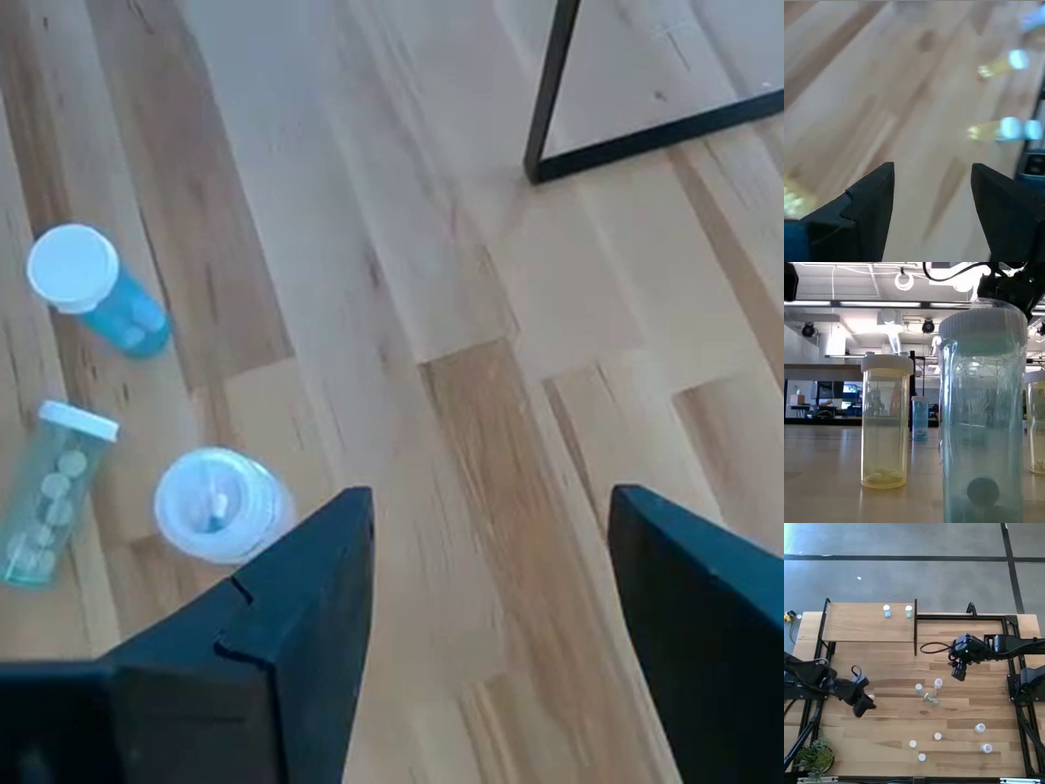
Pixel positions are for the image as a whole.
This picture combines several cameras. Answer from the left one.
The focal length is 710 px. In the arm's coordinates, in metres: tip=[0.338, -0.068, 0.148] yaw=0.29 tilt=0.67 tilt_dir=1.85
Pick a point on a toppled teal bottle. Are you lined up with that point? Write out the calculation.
Toppled teal bottle: at (53, 490)
Where the gripper would land, going straight down: (464, 574)
Error right in the picture ~ -0.147 m
Error up in the picture ~ 0.027 m
Picture right, in the arm's axes = (cos(yaw), sin(yaw)) = (cos(0.29), sin(0.29)) = (0.958, 0.286)
Picture up, in the arm's axes = (-sin(yaw), cos(yaw)) = (-0.286, 0.958)
Move = error right * picture right + error up * picture up = -0.147 * (0.958, 0.286) + 0.027 * (-0.286, 0.958) = (-0.149, -0.016) m
Goal = tip + move = (0.338, -0.068) + (-0.149, -0.016) = (0.189, -0.084) m
Length of the move = sqrt((-0.149)**2 + (-0.016)**2) = 0.150 m
Lined up (within 0.02 m)? 0.150 >= 0.02, so no
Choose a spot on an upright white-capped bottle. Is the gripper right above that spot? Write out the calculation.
Upright white-capped bottle: at (216, 499)
Where the gripper would land, going straight down: (464, 574)
Error right in the picture ~ -0.074 m
Error up in the picture ~ 0.017 m
Picture right, in the arm's axes = (cos(yaw), sin(yaw)) = (cos(0.29), sin(0.29)) = (0.958, 0.286)
Picture up, in the arm's axes = (-sin(yaw), cos(yaw)) = (-0.286, 0.958)
Move = error right * picture right + error up * picture up = -0.074 * (0.958, 0.286) + 0.017 * (-0.286, 0.958) = (-0.076, -0.005) m
Goal = tip + move = (0.338, -0.068) + (-0.076, -0.005) = (0.262, -0.073) m
Length of the move = sqrt((-0.076)**2 + (-0.005)**2) = 0.076 m
Lined up (within 0.02 m)? 0.076 >= 0.02, so no
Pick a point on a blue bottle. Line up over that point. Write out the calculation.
Blue bottle: at (98, 293)
Where the gripper would land, going straight down: (464, 574)
Error right in the picture ~ -0.116 m
Error up in the picture ~ 0.082 m
Picture right, in the arm's axes = (cos(yaw), sin(yaw)) = (cos(0.29), sin(0.29)) = (0.958, 0.286)
Picture up, in the arm's axes = (-sin(yaw), cos(yaw)) = (-0.286, 0.958)
Move = error right * picture right + error up * picture up = -0.116 * (0.958, 0.286) + 0.082 * (-0.286, 0.958) = (-0.135, 0.045) m
Goal = tip + move = (0.338, -0.068) + (-0.135, 0.045) = (0.203, -0.023) m
Length of the move = sqrt((-0.135)**2 + 0.045**2) = 0.142 m
Lined up to begin with (within 0.02 m)? 0.142 >= 0.02, so no
